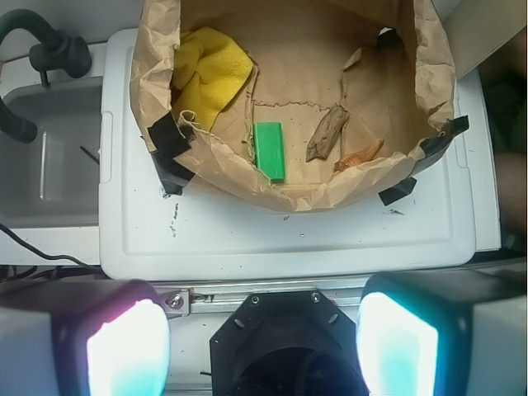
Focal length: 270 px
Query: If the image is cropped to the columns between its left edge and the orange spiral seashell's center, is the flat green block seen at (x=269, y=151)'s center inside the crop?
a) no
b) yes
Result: b
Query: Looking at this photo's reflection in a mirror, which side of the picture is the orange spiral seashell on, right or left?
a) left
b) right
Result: a
